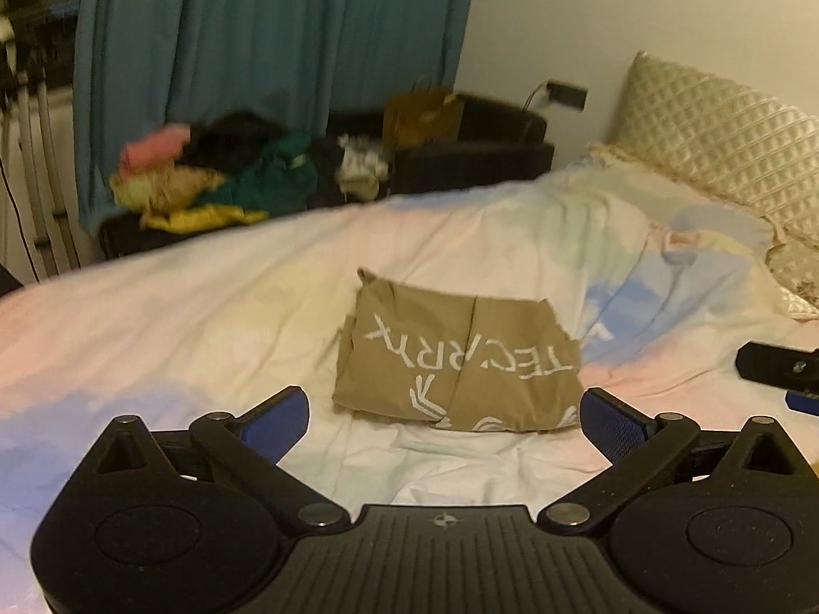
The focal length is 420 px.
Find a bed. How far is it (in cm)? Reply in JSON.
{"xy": [157, 326], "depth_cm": 44.4}
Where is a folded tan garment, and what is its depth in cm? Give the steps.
Pixel: (455, 362)
Opposite edges: (341, 338), (578, 380)
Span in pixels = sqrt((578 - 341)^2 + (380 - 338)^2) = 241 px
Physical span ≈ 28.7 cm
Distance = focal length * physical span / span in pixels = 420 * 28.7 / 241 = 50.0 cm
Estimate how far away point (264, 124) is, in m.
1.297
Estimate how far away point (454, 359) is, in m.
0.474
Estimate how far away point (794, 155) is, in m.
0.817
